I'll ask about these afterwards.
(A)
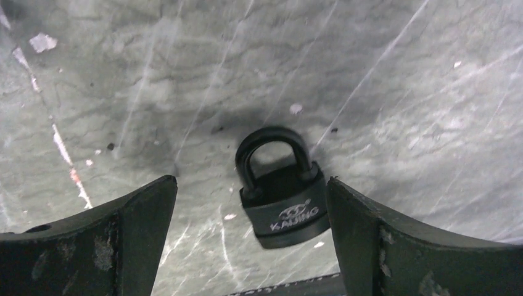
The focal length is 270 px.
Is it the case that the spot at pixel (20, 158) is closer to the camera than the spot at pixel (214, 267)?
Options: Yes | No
Yes
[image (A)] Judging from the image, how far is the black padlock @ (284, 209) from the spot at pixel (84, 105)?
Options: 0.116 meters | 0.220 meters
0.116 meters
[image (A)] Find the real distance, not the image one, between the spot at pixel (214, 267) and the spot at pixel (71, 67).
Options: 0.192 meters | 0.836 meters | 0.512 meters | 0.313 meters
0.192 meters
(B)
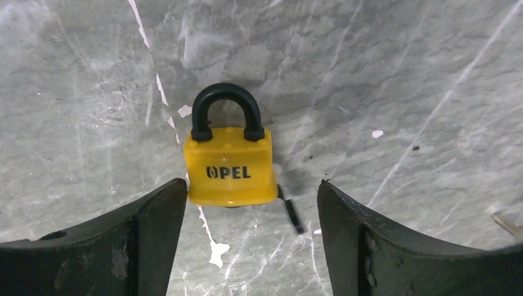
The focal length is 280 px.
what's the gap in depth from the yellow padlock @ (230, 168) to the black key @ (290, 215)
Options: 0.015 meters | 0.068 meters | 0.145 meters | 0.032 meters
0.068 meters
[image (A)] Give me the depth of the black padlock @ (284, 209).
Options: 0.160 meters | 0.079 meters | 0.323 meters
0.160 meters
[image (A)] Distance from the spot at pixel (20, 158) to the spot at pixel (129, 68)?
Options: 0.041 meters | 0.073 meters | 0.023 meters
0.073 meters
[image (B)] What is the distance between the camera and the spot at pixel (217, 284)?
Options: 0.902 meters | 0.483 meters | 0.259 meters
0.259 meters
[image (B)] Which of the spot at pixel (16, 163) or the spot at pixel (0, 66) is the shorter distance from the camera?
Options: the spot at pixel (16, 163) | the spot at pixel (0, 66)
the spot at pixel (0, 66)
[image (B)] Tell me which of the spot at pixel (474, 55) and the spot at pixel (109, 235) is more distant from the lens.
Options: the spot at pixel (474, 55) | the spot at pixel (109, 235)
the spot at pixel (474, 55)
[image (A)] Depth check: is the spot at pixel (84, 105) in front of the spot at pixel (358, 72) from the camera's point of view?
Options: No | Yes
Yes
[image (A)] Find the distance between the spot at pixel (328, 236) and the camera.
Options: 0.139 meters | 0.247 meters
0.247 meters
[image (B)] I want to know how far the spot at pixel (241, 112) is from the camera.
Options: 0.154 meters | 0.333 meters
0.154 meters
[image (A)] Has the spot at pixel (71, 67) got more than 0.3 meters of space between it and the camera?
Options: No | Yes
No
